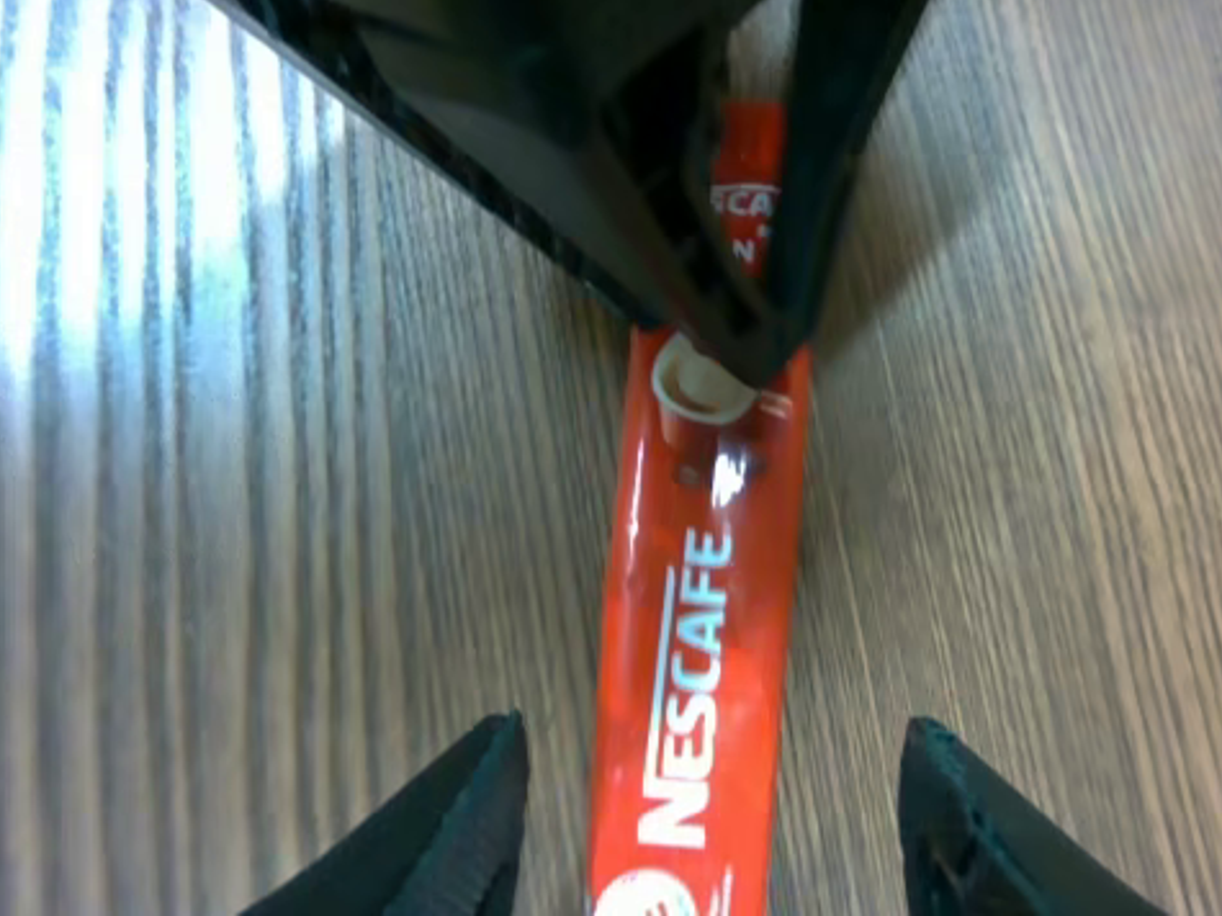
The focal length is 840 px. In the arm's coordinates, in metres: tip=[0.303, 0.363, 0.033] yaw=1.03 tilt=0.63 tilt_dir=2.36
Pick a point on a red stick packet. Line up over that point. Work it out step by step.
Red stick packet: pixel (706, 531)
Spot straight below the gripper: (673, 716)
Offset right in the image ≈ 0.004 m
Offset up in the image ≈ 0.028 m
Image right, in the arm's axes = (cos(yaw), sin(yaw)) = (cos(1.03), sin(1.03)) = (0.515, 0.857)
Image up, in the arm's axes = (-sin(yaw), cos(yaw)) = (-0.857, 0.515)
Move = offset right × image right + offset up × image up = 0.004 × (0.515, 0.857) + 0.028 × (-0.857, 0.515) = (-0.022, 0.018) m
Goal = tip + move = (0.303, 0.363) + (-0.022, 0.018) = (0.281, 0.381) m
Distance to move = √((-0.022)² + 0.018²) = 0.028 m
Already lined up (within 0.02 m)? 0.028 ≥ 0.02, so no
